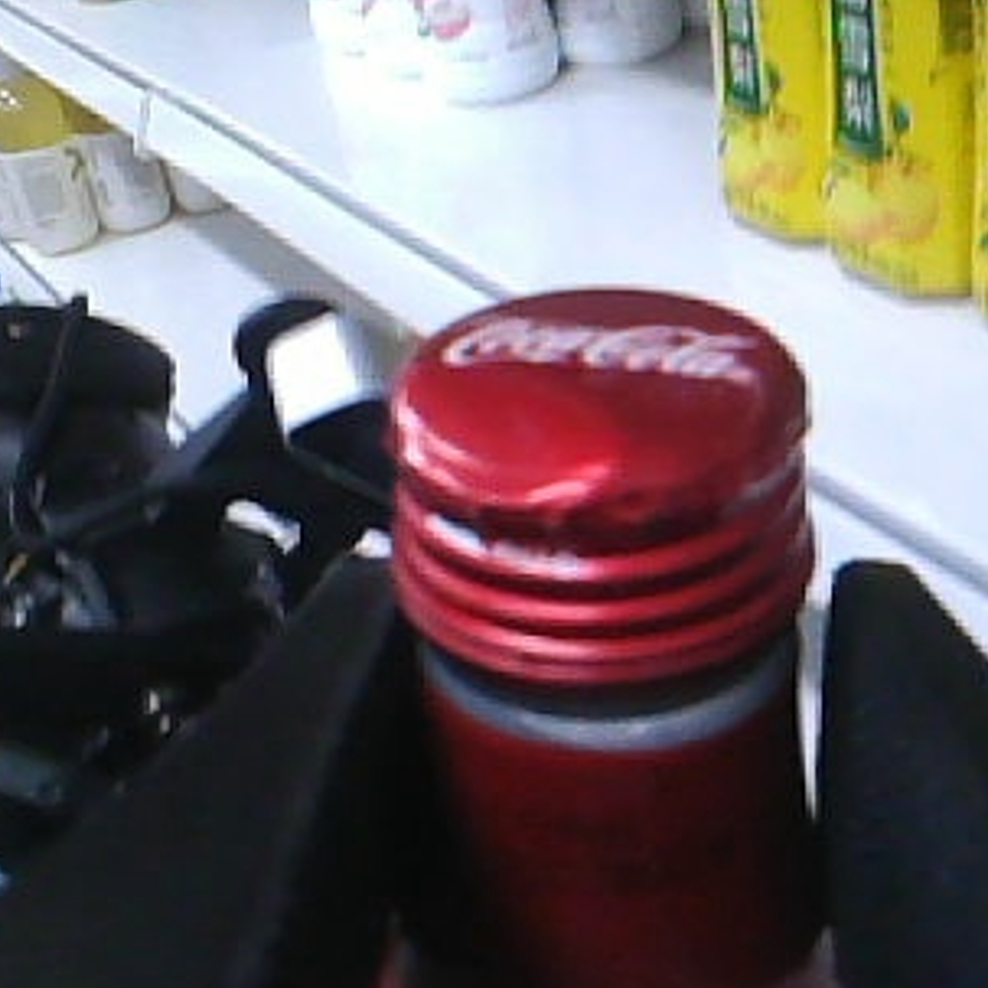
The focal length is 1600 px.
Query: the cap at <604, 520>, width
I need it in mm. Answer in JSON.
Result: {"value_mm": 24}
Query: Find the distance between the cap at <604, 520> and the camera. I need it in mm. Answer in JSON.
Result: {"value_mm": 91}
